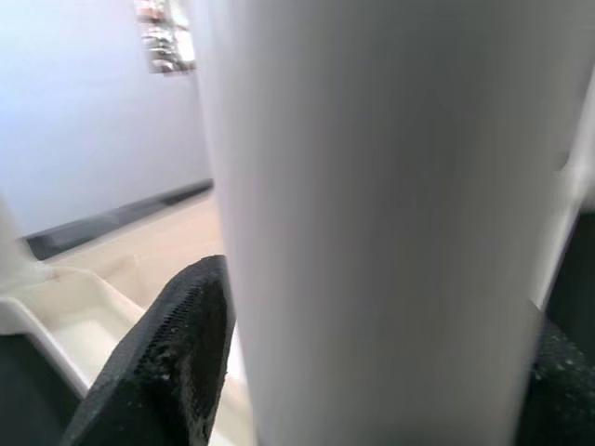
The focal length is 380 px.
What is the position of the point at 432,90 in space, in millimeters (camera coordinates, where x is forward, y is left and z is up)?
(43, -15, 15)

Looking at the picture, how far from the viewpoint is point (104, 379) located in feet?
0.198

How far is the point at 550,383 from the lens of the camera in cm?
6.0

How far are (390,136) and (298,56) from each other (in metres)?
0.017

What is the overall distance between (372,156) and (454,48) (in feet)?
0.049

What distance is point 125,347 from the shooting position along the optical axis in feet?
0.210

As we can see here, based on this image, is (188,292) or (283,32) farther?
(188,292)

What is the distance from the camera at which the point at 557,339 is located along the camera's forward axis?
65mm

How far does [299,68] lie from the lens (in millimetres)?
51

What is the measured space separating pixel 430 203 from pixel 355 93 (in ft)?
0.054

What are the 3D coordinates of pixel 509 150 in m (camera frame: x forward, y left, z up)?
(0.048, -0.027, 0.009)

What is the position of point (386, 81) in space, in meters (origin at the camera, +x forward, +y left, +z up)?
(0.044, -0.010, 0.016)

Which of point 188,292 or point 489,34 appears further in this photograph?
point 188,292

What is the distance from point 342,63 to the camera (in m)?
0.047

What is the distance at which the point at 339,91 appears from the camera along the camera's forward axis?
4.9cm

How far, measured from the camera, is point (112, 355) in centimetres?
6.4

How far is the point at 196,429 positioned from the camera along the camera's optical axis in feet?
0.226

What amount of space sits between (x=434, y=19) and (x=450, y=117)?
1.1 centimetres

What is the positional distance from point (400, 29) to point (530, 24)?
0.021 meters
